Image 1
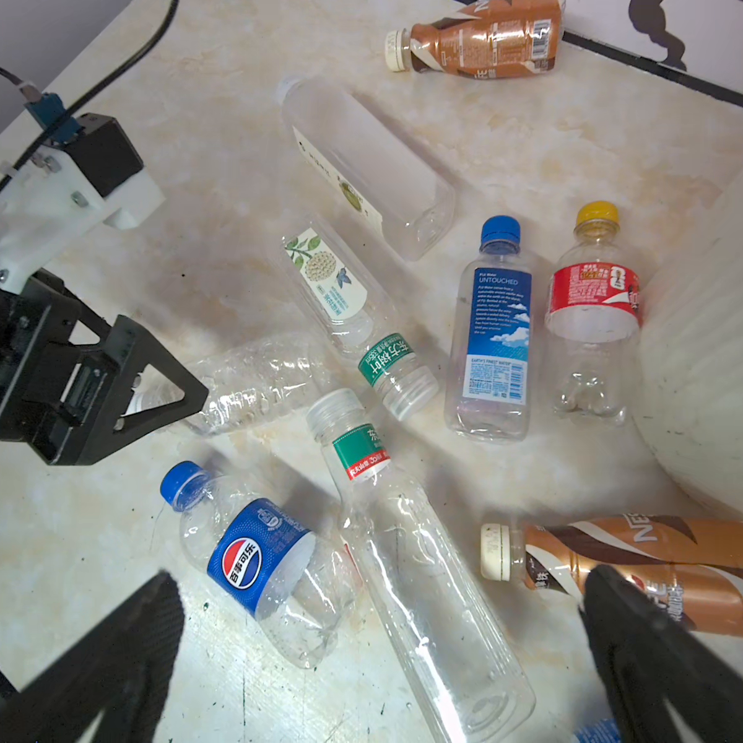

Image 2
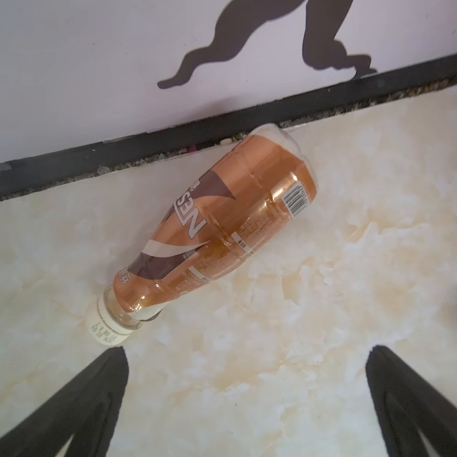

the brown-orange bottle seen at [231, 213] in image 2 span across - 5.1 cm
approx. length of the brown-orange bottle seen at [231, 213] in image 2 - 16.5 cm
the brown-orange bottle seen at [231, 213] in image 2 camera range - 14.4 cm
